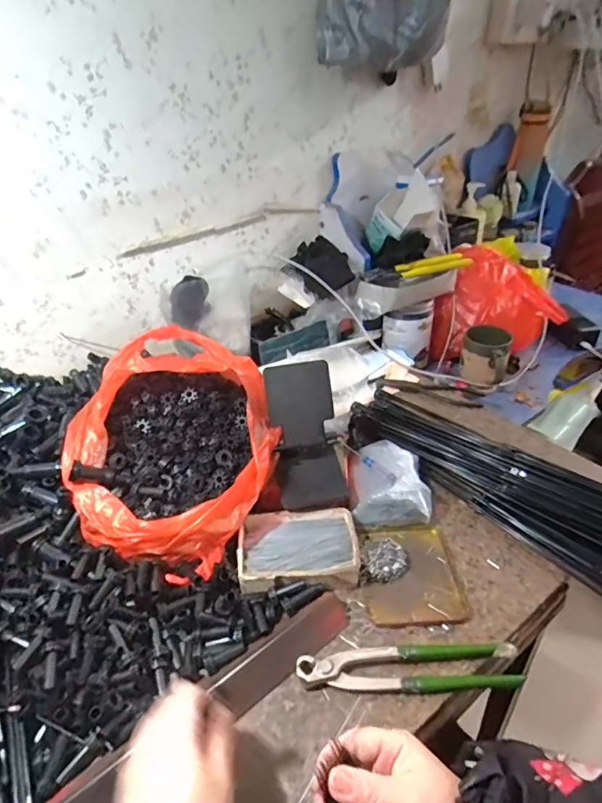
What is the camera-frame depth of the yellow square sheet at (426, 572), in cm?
52.3
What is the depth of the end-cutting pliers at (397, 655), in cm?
43.4
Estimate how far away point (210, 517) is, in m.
0.47
